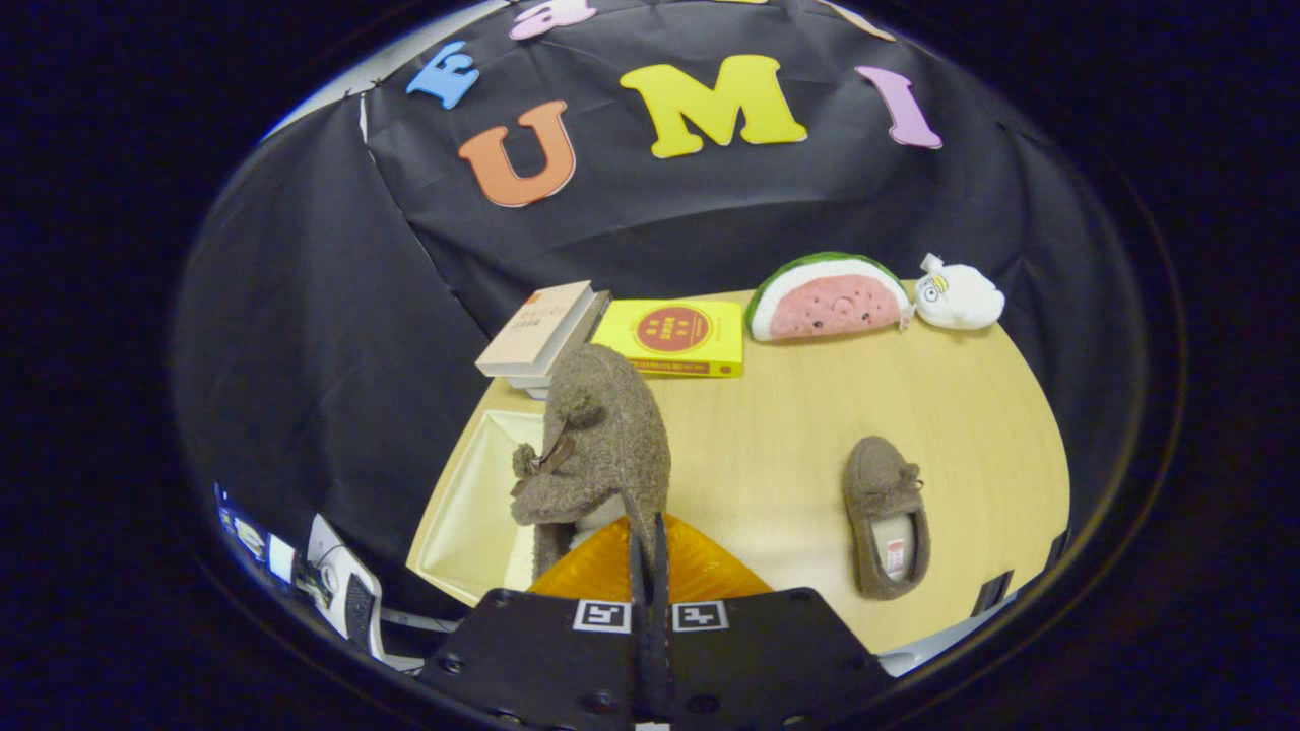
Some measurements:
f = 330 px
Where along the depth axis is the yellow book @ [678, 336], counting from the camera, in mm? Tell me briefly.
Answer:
The distance from the camera to the yellow book @ [678, 336] is 566 millimeters.
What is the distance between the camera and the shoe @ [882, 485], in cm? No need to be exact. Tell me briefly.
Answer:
The distance from the camera to the shoe @ [882, 485] is 25 centimeters.
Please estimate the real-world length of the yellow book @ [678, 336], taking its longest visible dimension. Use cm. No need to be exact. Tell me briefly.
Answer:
The span of the yellow book @ [678, 336] along its longest direction is 27 centimeters.
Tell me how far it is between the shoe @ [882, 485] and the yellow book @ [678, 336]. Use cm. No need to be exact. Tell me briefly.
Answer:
The direct distance between the shoe @ [882, 485] and the yellow book @ [678, 336] works out to 42 centimeters.
